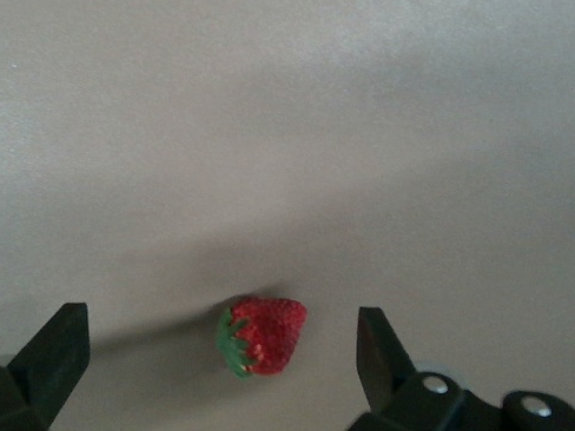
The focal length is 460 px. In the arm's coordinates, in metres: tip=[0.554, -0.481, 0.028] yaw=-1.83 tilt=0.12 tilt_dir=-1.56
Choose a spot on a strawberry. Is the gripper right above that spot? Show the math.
Strawberry: pixel (264, 336)
Where the gripper would land: (220, 302)
Offset right in the image ≈ 0.015 m
Offset up in the image ≈ -0.007 m
Image right, in the arm's axes = (cos(yaw), sin(yaw)) = (cos(-1.83), sin(-1.83)) = (-0.256, -0.967)
Image up, in the arm's axes = (-sin(yaw), cos(yaw)) = (0.967, -0.256)
Move = offset right · image right + offset up · image up = 0.015 · (-0.256, -0.967) + (-0.007) · (0.967, -0.256) = (-0.011, -0.013) m
Target = tip + move = (0.554, -0.481) + (-0.011, -0.013) = (0.543, -0.494) m
Length of the move = √((-0.011)² + (-0.013)²) = 0.017 m
Lined up (within 0.02 m)? 0.017 < 0.02, so yes
